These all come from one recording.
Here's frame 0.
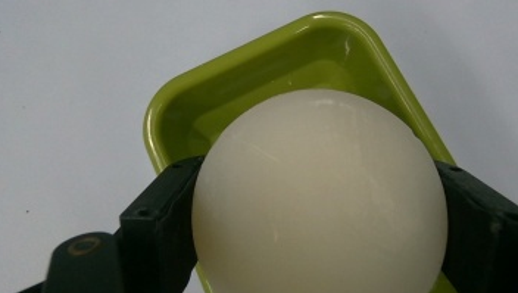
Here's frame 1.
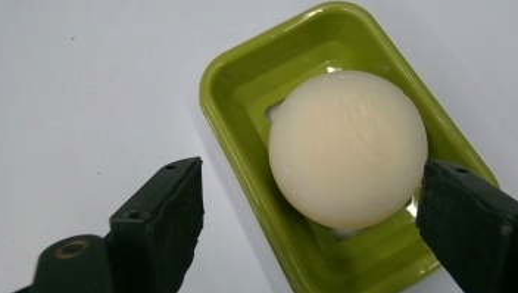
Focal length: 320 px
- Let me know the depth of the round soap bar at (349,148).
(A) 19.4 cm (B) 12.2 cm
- (B)
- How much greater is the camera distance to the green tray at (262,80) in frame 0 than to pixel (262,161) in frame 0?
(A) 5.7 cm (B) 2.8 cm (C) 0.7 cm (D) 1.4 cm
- (A)
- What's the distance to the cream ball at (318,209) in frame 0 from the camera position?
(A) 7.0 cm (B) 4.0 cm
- (A)
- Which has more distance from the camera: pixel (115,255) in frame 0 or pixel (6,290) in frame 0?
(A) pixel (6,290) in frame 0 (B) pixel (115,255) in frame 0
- (A)
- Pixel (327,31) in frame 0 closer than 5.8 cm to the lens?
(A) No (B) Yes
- (A)
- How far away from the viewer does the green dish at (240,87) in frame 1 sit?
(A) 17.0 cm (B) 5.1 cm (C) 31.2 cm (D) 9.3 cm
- (A)
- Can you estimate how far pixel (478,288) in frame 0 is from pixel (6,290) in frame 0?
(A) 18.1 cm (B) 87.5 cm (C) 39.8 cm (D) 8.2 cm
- (A)
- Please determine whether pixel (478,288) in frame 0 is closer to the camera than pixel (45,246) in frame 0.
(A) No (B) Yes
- (B)
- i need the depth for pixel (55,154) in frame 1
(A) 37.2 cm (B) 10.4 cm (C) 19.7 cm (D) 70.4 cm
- (C)
